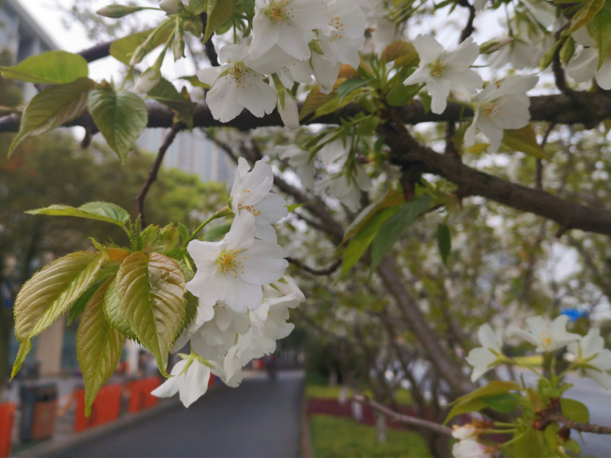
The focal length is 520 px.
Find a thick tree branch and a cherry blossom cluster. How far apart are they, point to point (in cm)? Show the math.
Thick tree branch: at (412, 111), depth ≈ 42.4 cm
Cherry blossom cluster: at (236, 290), depth ≈ 25.0 cm
Difference across the image ≈ 16.8 cm
Depth difference = 42.4 - 25.0 = 17.4 cm
Total distance = √(difference across the image² + depth difference²) = √(16.8² + 17.4²) = 24.2 cm
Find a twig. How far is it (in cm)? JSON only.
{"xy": [403, 416], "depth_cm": 53.7}
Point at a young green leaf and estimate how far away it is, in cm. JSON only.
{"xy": [97, 346], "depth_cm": 24.3}
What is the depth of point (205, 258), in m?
0.24
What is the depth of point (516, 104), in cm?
36.3
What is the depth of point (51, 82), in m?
0.33
